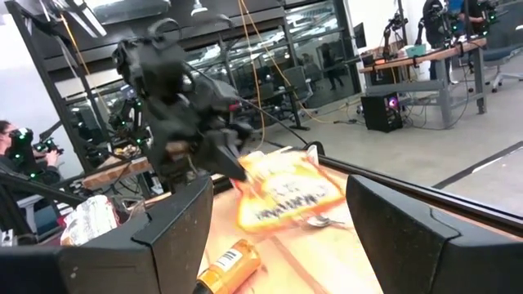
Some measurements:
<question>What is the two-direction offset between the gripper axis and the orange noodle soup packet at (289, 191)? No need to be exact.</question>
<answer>right: 2 centimeters; down: 11 centimeters</answer>
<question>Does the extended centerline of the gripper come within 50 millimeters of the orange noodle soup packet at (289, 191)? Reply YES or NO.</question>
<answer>NO</answer>
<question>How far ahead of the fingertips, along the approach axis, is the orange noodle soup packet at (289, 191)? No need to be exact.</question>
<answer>18 centimeters</answer>
